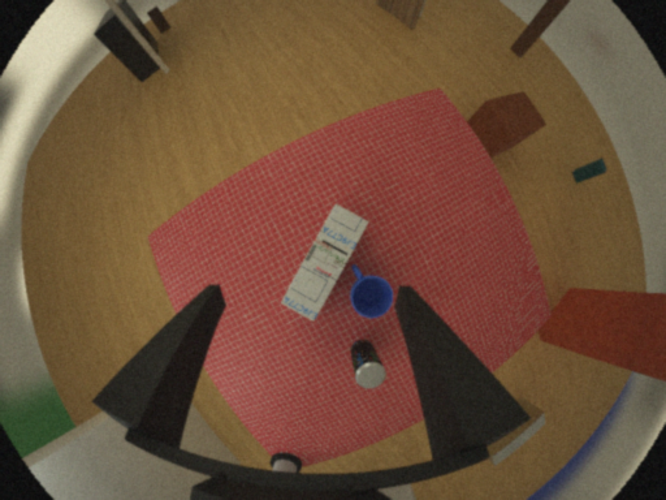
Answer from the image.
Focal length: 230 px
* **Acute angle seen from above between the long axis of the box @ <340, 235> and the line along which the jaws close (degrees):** 61°
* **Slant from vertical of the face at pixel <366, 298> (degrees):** 89°
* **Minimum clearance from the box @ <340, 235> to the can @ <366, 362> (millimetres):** 105mm
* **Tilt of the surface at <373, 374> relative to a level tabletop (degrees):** 1°
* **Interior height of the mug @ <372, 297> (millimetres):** 64mm
